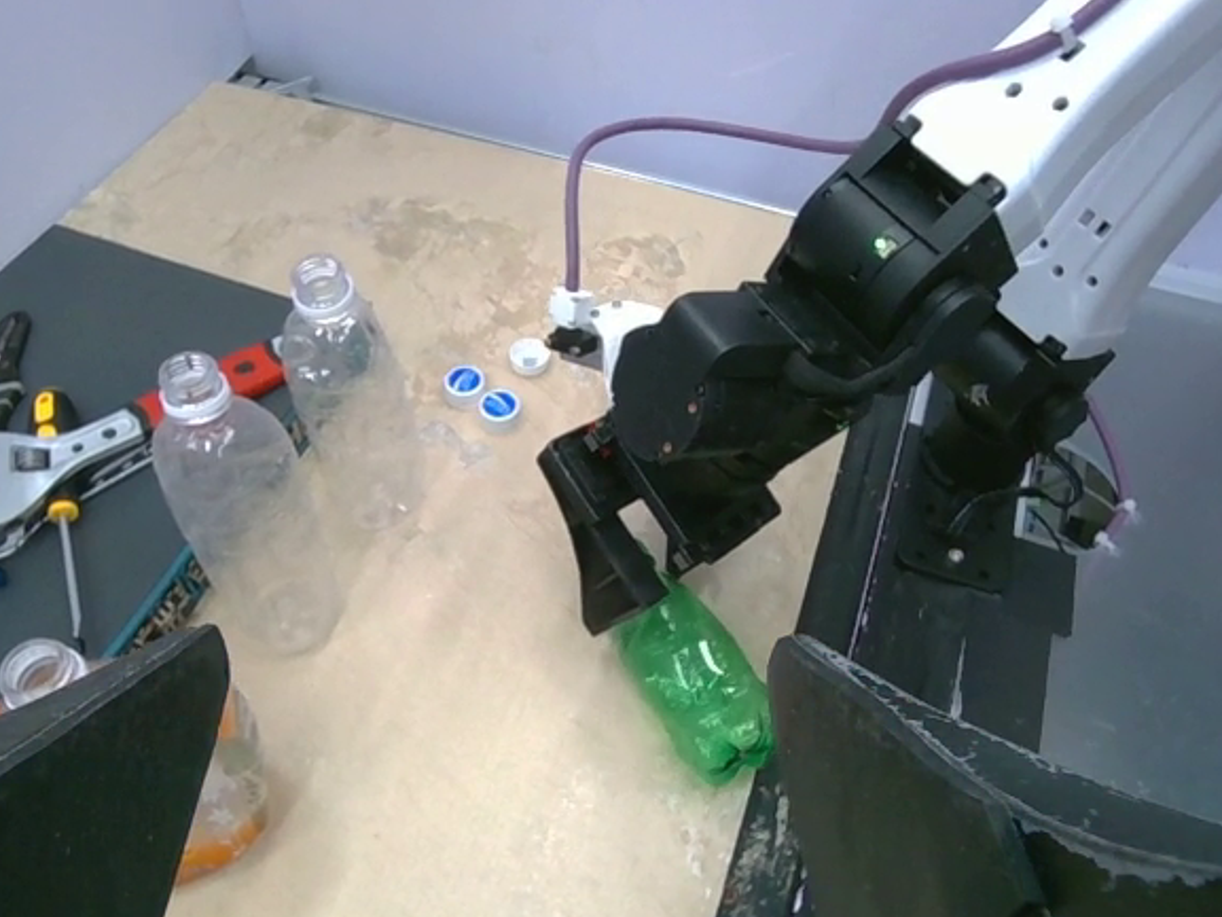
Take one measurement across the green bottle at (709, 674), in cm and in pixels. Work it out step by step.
True size ≈ 5.9 cm
Opposite edges: (653, 708), (742, 655)
Apparent size = √((742 - 653)² + (708 - 655)²) = 104 px
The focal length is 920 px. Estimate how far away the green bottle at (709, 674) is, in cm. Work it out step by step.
Distance = focal length · true size / apparent size = 920 · 5.9 / 104 = 52.2 cm
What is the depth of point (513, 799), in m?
0.51
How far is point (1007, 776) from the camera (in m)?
0.09
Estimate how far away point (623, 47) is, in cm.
81.0
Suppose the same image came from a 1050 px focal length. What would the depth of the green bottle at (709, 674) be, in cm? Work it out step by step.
Distance = focal length · true size / apparent size = 1050 · 5.9 / 104 = 59.6 cm
